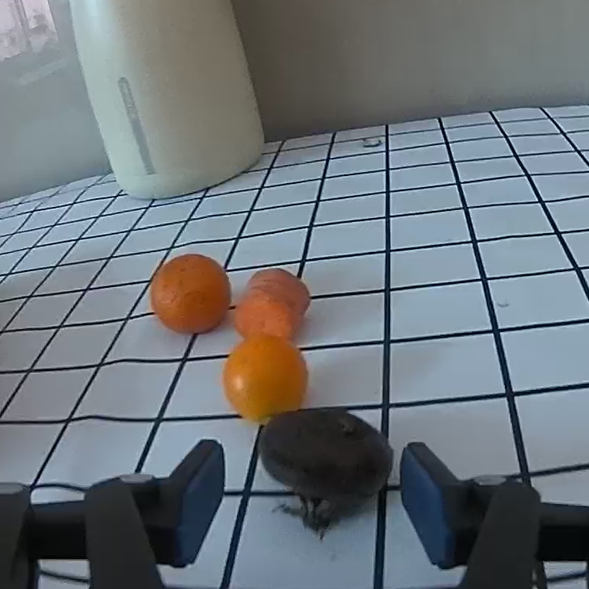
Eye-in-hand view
Q: Could you tell me whether the dark brown fruit would fit into a gap 0.58 inches wide?
A: No.
Q: distance from camera to the dark brown fruit, in inches? No need to be exact.
A: 7 inches.
